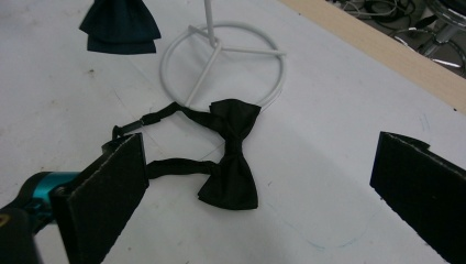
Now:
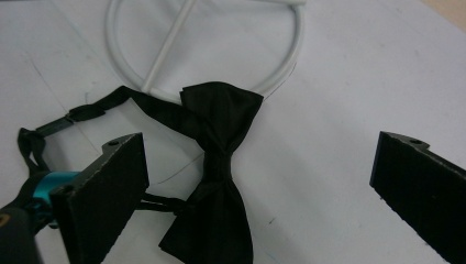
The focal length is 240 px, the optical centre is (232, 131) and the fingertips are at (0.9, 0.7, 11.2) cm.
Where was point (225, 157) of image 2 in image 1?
[238, 140]
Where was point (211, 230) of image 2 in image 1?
[231, 182]
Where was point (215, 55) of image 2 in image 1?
[230, 85]
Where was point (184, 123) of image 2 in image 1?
[212, 122]
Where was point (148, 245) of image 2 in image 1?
[189, 197]
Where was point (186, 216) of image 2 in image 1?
[215, 174]
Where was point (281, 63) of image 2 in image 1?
[272, 89]
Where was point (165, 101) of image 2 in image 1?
[199, 112]
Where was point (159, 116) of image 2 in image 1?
[197, 119]
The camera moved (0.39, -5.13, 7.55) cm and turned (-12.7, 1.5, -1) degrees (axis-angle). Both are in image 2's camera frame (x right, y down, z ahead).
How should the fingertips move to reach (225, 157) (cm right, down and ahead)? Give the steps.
Same point in image 1: (238, 140)
Lens distortion: small
With the camera's turn undone = (238, 140) rotated by (12.7, -1.5, 1) degrees = (232, 86)
Parallax in y = 86 - 157 = -71 px
Pixels from centre = 86 - 131 = -45 px
Depth = (focal length · move down - pixels from centre · move ahead) / parallax = (240 · (-5.13) - (-45) · 7.55) / (-71) = (-1231.2 - (-339.75)) / (-71) = -891.45 / (-71) = 12.6 cm
Right of the camera = (x - centre x) · depth / focal length = (225 - 232) · 12.6 / 240 = -0.4 cm
Down from the camera = (y - centre y) · depth / focal length = (157 - 131) · 12.6 / 240 = 1.4 cm
Offset = (right, down, depth) - fingertips = (-0.4, 1.4, 12.6) - (0.9, 0.7, 11.2) = (-1.3, 0.7, 1.4) cm
If I closed now, would that point be between the fingertips? maybe
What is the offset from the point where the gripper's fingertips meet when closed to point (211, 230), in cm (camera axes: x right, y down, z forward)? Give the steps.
Same point in image 1: (231, 182)
Lens distortion: small
With the camera's turn undone = (231, 182) rotated by (12.7, -1.5, 1) degrees = (224, 128)
Parallax in y = 128 - 230 = -102 px
Pixels from centre = 128 - 131 = -3 px
Depth = (focal length · move down - pixels from centre · move ahead) / parallax = (240 · (-5.13) - (-3) · 7.55) / (-102) = (-1231.2 - (-22.65)) / (-102) = -1208.55 / (-102) = 11.8 cm
Right of the camera = (x - centre x) · depth / focal length = (211 - 232) · 11.8 / 240 = -1.0 cm
Down from the camera = (y - centre y) · depth / focal length = (230 - 131) · 11.8 / 240 = 4.9 cm
Offset = (right, down, depth) - fingertips = (-1.0, 4.9, 11.8) - (0.9, 0.7, 11.2) = (-1.9, 4.2, 0.6) cm
If I closed now, would that point be between the fingertips? no
